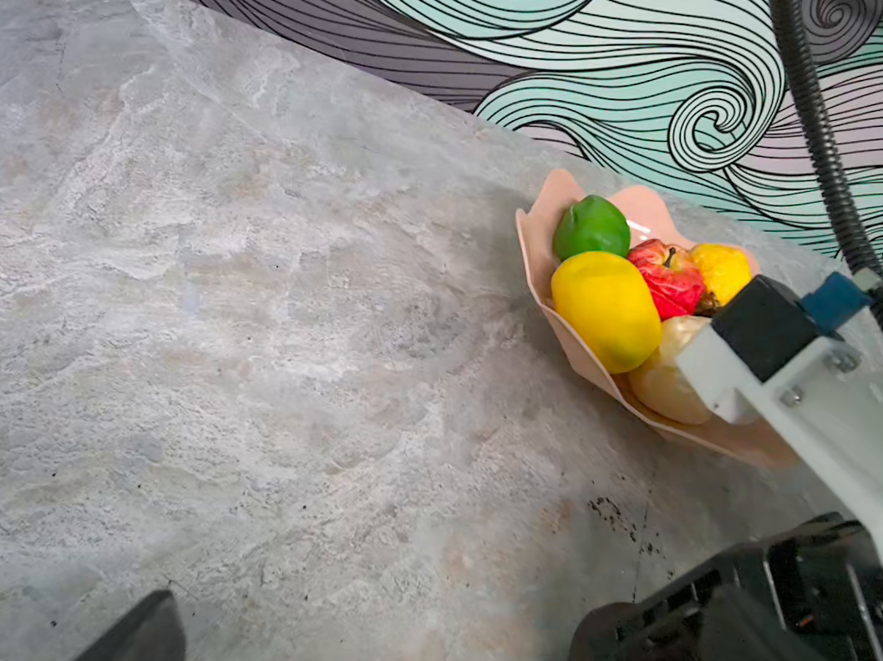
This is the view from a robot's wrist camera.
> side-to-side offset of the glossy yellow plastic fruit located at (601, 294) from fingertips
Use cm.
Should be 10.0cm right.
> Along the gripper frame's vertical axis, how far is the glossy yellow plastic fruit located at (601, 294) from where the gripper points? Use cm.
Move the gripper 6.8cm down.
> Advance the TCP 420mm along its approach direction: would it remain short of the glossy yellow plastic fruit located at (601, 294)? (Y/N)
N
